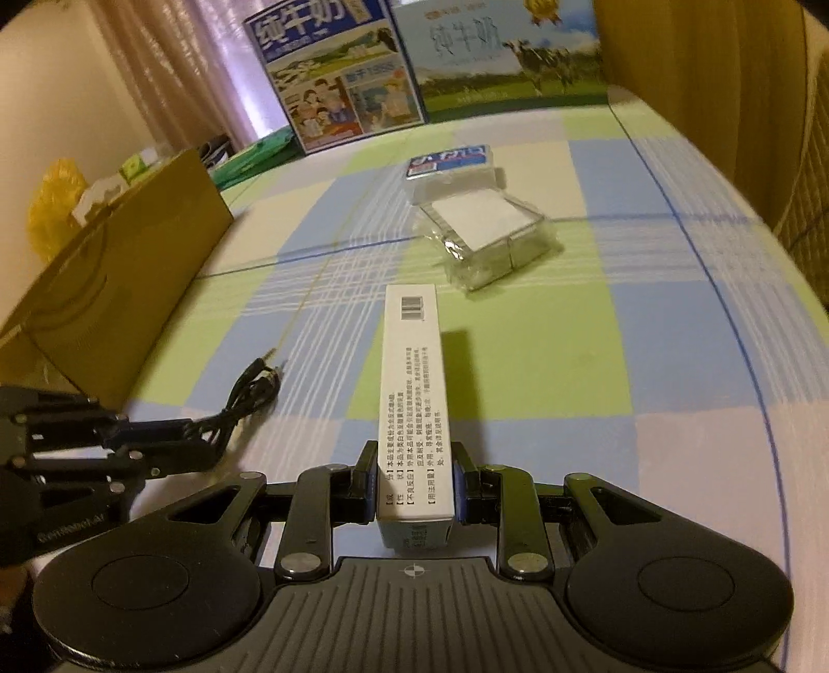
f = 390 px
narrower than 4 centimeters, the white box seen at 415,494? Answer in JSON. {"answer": true}
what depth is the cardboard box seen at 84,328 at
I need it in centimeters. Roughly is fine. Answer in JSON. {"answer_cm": 25}
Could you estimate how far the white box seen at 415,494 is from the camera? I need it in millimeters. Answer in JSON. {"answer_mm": 110}
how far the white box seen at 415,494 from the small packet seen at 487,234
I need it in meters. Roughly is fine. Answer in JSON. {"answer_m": 0.18}
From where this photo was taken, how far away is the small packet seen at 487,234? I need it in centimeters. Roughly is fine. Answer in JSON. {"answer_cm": 24}
